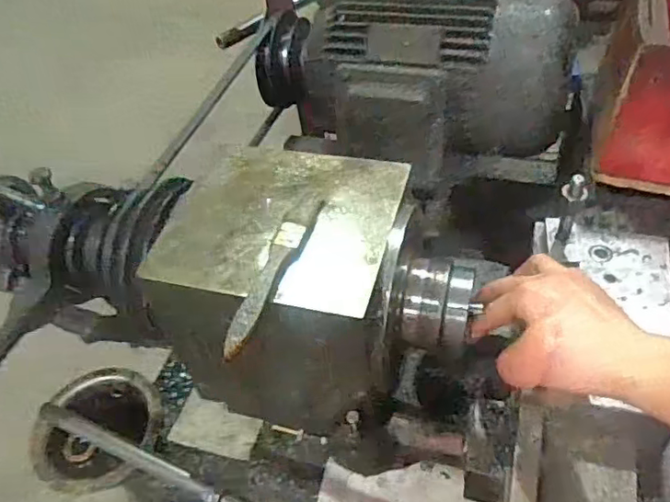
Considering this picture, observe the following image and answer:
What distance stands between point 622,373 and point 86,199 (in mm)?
450

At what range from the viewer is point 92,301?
21.33 inches

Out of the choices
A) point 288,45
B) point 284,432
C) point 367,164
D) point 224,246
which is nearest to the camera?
point 224,246

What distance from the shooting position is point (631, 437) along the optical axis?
17.83 inches

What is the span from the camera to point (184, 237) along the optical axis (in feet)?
1.484

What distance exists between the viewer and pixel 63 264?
0.526 meters

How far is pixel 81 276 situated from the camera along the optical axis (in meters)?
0.536

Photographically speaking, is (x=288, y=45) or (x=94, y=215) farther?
(x=288, y=45)

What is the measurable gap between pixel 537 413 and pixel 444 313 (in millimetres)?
109

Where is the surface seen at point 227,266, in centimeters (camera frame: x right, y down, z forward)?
(-7.8, 1.1, 42.7)

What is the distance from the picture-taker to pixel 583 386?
0.360 meters

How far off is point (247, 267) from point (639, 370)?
0.846 ft

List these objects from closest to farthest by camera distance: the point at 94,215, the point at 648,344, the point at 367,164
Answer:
the point at 648,344 < the point at 367,164 < the point at 94,215

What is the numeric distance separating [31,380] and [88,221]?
3.007 ft

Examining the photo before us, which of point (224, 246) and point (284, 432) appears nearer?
point (224, 246)

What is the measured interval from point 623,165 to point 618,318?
0.883ft

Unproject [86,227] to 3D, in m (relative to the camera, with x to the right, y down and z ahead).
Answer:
(-0.225, -0.021, 0.533)

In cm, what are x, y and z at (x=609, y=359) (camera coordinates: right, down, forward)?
(16.7, 6.6, 35.9)

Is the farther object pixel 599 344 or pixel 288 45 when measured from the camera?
pixel 288 45

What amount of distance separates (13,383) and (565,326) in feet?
4.018

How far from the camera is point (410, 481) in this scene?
0.571 m

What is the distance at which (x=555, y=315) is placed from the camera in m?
0.382

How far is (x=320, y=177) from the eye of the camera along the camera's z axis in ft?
1.584
